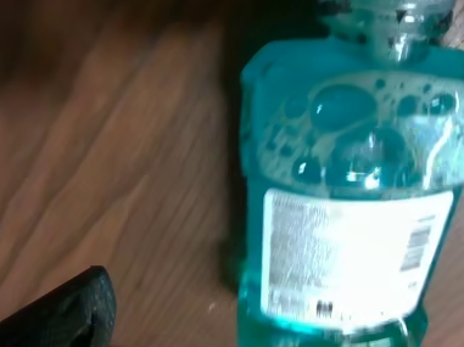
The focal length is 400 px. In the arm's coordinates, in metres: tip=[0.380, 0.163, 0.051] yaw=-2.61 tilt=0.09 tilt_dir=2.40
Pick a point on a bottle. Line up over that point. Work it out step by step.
Bottle: pixel (352, 178)
Where the gripper would land: (285, 223)
Offset right in the image ~ 0.018 m
Offset up in the image ~ 0.017 m
Image right, in the arm's axes = (cos(yaw), sin(yaw)) = (cos(-2.61), sin(-2.61)) = (-0.862, -0.507)
Image up, in the arm's axes = (-sin(yaw), cos(yaw)) = (0.507, -0.862)
Move = offset right * image right + offset up * image up = 0.018 * (-0.862, -0.507) + 0.017 * (0.507, -0.862) = (-0.007, -0.024) m
Target = tip + move = (0.380, 0.163) + (-0.007, -0.024) = (0.373, 0.139) m
Length of the move = sqrt((-0.007)**2 + (-0.024)**2) = 0.025 m
Lined up before the move (within 0.02 m)? 0.025 >= 0.02, so no
